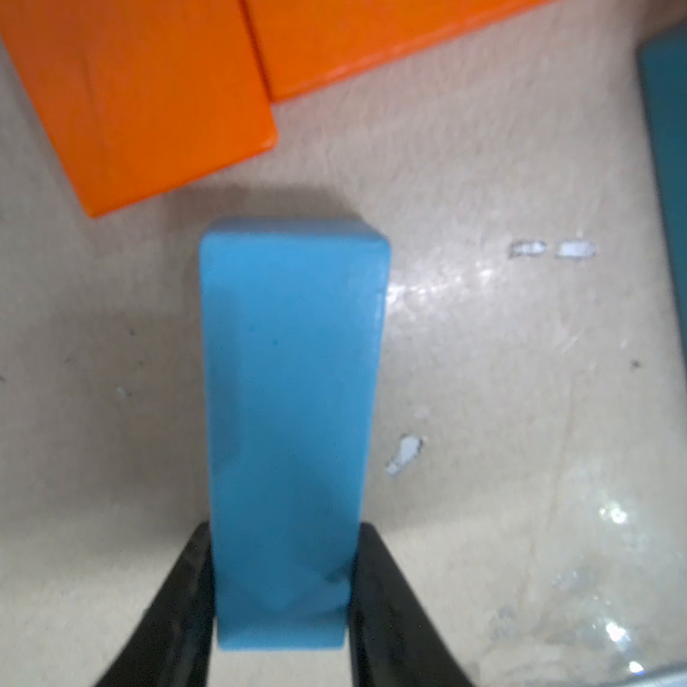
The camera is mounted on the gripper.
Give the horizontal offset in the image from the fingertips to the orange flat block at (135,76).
Left: 0.020 m

